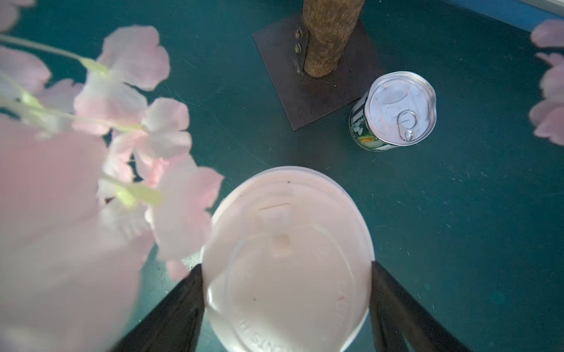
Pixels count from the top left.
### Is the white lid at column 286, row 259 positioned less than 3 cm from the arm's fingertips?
yes

